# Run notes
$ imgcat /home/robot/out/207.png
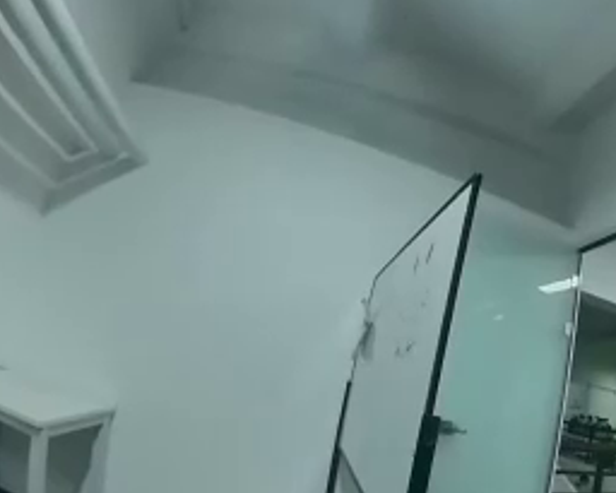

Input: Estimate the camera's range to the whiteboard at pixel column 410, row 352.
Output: roughly 86 cm
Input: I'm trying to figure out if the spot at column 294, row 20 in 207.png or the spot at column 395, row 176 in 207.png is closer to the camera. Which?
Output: the spot at column 395, row 176 in 207.png
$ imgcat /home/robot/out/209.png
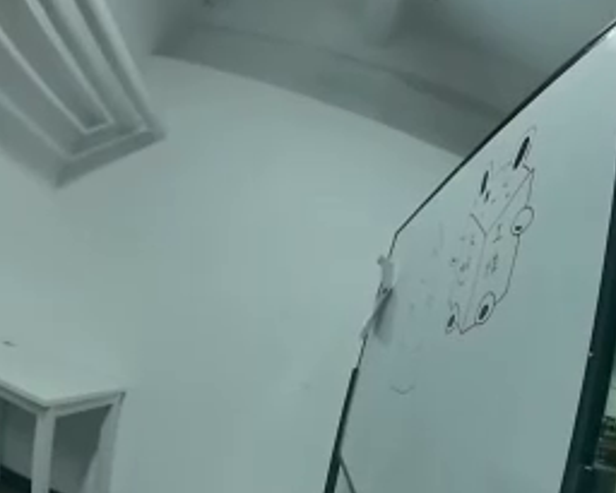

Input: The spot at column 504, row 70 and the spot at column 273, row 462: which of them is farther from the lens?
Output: the spot at column 504, row 70
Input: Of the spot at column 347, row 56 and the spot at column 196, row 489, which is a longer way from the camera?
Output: the spot at column 347, row 56
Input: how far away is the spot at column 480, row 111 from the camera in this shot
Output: roughly 234 cm
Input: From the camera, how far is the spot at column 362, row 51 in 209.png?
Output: roughly 247 cm
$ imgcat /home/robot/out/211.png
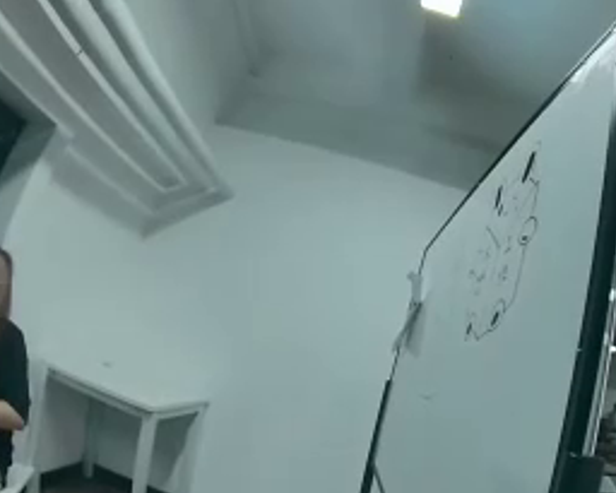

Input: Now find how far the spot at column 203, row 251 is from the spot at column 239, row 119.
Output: roughly 107 cm
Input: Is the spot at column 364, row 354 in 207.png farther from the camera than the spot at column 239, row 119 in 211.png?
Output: nope
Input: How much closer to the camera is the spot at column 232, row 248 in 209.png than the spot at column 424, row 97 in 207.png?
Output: 53 cm
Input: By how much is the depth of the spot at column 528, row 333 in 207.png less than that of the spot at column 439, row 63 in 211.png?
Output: 83 cm
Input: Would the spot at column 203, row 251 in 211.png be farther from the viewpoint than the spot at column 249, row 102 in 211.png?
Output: nope
